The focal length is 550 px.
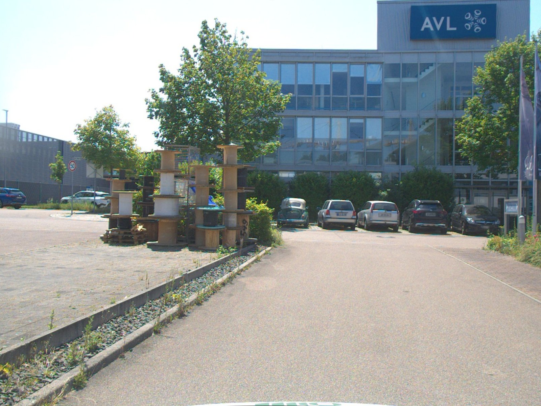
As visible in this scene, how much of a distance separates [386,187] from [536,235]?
61.2 feet

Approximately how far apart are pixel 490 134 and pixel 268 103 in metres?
12.2

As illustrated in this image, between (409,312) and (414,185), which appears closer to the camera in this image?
(409,312)

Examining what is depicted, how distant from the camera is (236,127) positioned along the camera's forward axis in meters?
32.5

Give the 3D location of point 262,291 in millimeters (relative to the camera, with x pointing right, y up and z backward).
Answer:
(-133, -1449, -9434)

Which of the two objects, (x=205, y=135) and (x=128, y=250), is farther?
(x=205, y=135)

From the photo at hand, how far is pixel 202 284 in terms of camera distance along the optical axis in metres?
9.61

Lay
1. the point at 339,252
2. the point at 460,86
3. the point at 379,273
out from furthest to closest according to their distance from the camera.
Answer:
1. the point at 460,86
2. the point at 339,252
3. the point at 379,273

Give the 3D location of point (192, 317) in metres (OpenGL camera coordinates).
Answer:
(-1.04, -1.45, -7.26)

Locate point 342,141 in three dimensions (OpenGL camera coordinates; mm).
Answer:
(5006, 4105, -38035)

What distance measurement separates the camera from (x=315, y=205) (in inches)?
1357

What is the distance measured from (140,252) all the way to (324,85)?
27438 millimetres

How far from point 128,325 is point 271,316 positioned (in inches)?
81.7

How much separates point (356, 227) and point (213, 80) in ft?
35.1

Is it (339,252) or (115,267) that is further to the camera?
(339,252)

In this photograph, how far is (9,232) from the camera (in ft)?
61.4

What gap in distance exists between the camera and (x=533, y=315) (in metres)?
7.58

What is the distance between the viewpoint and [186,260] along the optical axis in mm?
12469

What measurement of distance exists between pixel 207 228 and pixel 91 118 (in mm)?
24793

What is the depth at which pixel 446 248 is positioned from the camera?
726 inches

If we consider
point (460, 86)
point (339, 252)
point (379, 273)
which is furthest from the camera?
point (460, 86)

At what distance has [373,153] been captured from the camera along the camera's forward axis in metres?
37.9

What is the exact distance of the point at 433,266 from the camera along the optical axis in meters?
13.1
